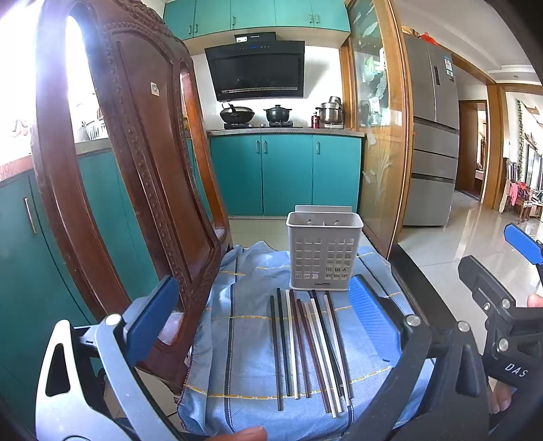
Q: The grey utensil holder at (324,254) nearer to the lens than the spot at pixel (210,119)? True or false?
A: true
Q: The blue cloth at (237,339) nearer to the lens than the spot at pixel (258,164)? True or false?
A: true
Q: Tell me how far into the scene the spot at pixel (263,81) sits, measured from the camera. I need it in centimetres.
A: approx. 172.2 cm
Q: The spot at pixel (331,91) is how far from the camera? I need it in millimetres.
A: approx. 1827 mm
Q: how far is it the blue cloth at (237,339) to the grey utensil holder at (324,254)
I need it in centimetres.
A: approx. 22.6 cm
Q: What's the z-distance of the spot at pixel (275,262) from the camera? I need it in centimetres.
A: approx. 51.8 cm
